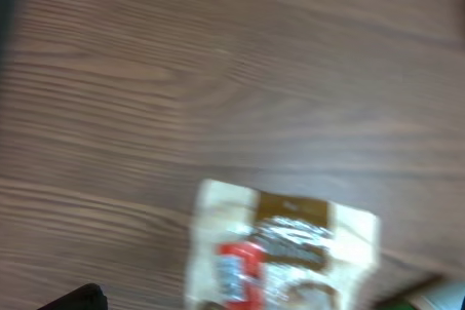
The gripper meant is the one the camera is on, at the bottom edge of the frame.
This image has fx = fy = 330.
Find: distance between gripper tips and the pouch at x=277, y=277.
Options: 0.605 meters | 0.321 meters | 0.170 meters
0.170 meters

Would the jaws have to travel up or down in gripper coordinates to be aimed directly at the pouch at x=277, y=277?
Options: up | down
down

